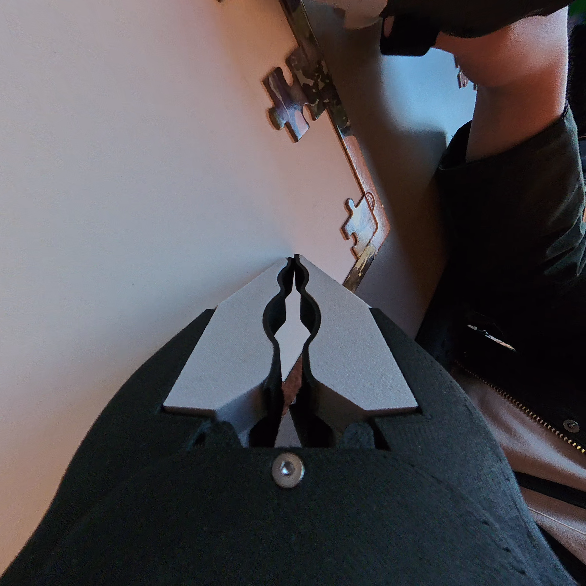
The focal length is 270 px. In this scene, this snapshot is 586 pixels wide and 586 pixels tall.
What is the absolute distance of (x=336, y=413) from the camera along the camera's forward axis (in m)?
0.070

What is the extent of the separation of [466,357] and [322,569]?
405mm

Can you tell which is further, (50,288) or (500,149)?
(500,149)

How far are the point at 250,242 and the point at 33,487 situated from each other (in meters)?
0.120

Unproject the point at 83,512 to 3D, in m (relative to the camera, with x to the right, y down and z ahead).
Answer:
(-0.038, 0.039, 0.050)

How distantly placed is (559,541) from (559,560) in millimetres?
15

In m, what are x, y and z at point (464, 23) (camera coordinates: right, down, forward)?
(0.070, -0.109, 0.104)

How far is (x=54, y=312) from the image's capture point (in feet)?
0.293

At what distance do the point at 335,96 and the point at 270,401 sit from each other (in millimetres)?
172

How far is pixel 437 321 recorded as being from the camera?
0.309 meters

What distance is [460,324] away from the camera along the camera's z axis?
343mm

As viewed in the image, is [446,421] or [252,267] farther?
[252,267]

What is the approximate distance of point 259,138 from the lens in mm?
128

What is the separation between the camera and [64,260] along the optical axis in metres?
0.088

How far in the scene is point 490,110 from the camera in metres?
0.198

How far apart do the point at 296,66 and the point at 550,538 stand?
448mm

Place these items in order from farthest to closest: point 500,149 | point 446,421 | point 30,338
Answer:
1. point 500,149
2. point 30,338
3. point 446,421

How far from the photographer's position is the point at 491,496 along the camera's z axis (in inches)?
1.99

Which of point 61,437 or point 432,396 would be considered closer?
point 432,396

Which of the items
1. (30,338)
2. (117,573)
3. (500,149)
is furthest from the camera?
(500,149)

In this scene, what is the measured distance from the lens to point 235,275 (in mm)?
133

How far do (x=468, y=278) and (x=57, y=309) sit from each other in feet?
1.237

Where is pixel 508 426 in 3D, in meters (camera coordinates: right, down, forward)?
(0.254, 0.156, 0.319)
